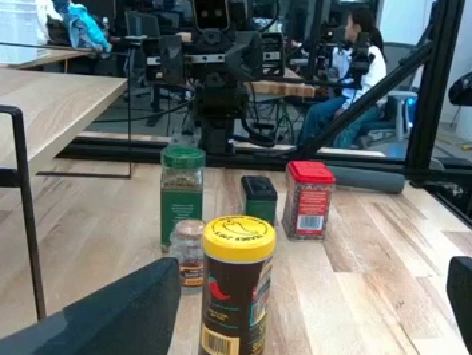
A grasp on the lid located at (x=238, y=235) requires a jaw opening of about 4.6 cm.
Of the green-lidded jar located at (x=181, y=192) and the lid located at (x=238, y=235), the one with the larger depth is the green-lidded jar.
